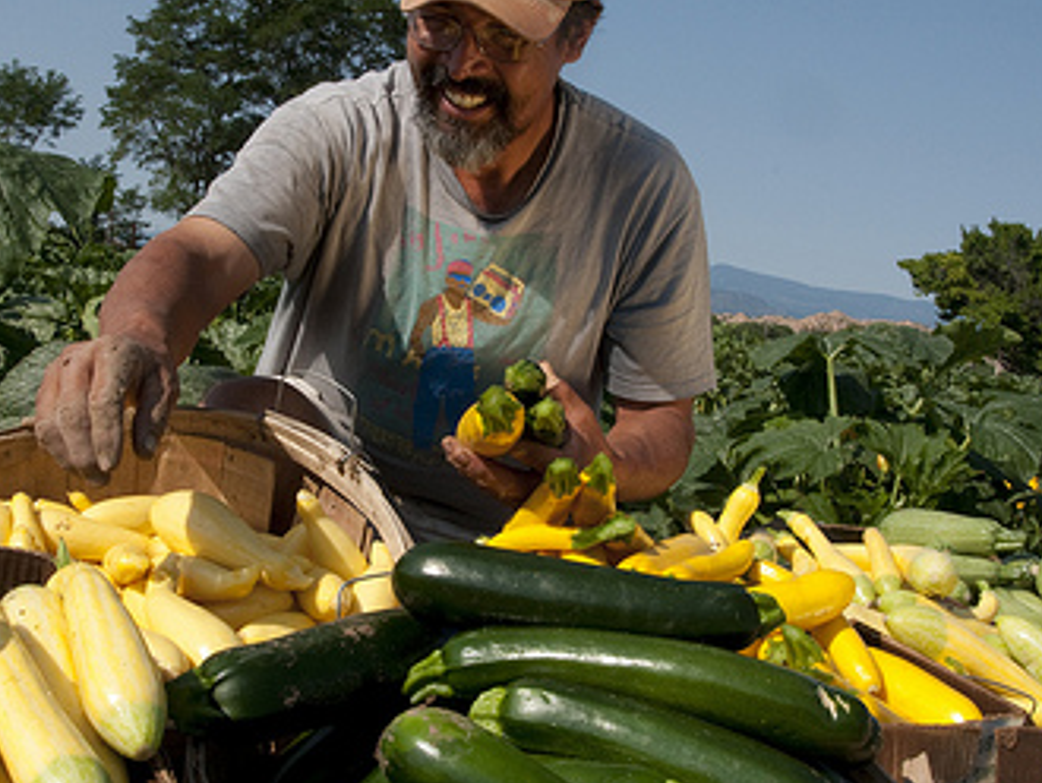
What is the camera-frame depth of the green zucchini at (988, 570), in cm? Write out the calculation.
Opposite edges: (954, 568), (1033, 574)
Physical size across the line of sight ≈ 24.5 cm
Size in pixels = √((1033 − 954)² + (574 − 568)²) = 79 px
Focal length ≈ 1190 px
Distance from the camera = focal length × physical size / size in pixels = 1190 × 24.5 / 79 = 369.1 cm
